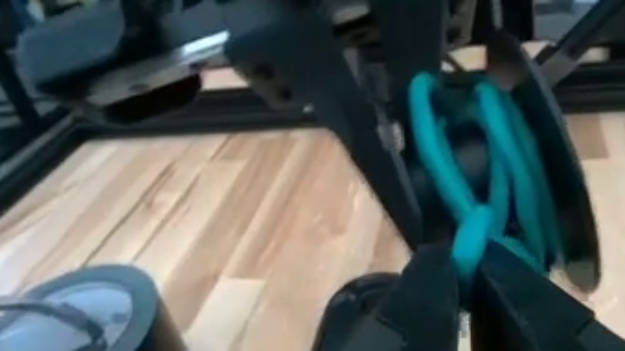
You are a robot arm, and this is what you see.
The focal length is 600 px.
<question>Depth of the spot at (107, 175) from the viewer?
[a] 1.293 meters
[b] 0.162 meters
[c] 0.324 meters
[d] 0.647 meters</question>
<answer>d</answer>
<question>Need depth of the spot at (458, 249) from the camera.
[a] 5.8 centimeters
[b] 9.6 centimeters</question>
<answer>b</answer>
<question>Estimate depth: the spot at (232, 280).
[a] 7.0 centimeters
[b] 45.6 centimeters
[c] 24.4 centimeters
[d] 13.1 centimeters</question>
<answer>b</answer>
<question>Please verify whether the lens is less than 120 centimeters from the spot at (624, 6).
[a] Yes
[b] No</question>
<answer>a</answer>
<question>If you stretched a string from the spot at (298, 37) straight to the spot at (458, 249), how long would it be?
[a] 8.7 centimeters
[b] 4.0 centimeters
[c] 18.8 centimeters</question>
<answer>a</answer>
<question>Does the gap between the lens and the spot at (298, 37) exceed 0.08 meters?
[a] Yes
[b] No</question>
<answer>a</answer>
